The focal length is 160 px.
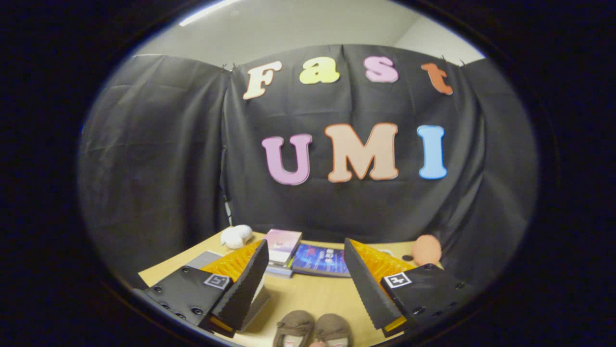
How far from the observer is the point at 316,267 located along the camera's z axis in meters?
0.471

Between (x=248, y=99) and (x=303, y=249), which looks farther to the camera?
(x=248, y=99)

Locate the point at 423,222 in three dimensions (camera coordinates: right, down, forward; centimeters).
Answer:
(59.6, 25.9, 66.0)

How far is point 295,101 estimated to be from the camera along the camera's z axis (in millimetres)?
801

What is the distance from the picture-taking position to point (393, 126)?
2.228 feet

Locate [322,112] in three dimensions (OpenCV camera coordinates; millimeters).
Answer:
(55, -414, 770)

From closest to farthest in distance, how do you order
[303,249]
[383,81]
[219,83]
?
1. [303,249]
2. [383,81]
3. [219,83]

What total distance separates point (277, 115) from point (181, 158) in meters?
0.647

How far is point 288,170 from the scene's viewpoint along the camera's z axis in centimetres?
87.5

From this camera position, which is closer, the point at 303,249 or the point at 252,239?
the point at 303,249

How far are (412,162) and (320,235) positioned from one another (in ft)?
2.252

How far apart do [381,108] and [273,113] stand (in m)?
0.614

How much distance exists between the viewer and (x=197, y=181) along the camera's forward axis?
2.594ft

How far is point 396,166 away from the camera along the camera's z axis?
0.705 metres

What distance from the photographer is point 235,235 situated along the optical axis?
0.639 metres

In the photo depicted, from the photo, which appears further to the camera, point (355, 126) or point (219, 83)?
point (219, 83)

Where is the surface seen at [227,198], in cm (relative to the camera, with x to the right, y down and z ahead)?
(-60.0, 15.0, 100.4)

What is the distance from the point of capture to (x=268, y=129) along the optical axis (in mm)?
875

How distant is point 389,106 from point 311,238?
96.4 cm

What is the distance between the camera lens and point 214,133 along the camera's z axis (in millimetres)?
893

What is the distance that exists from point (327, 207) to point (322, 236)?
0.689ft

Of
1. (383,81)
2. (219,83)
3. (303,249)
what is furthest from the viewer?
(219,83)

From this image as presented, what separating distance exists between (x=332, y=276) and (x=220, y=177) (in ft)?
3.156
